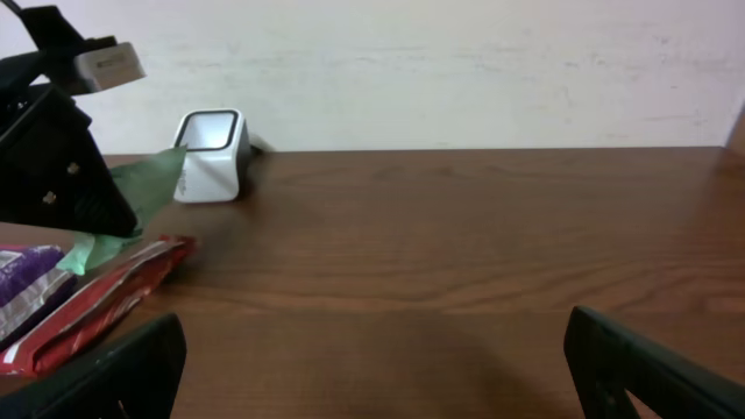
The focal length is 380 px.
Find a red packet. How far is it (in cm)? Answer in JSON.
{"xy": [99, 304], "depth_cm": 29.2}
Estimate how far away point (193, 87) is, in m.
0.566
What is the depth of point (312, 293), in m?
0.337
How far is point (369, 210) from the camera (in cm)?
45.6
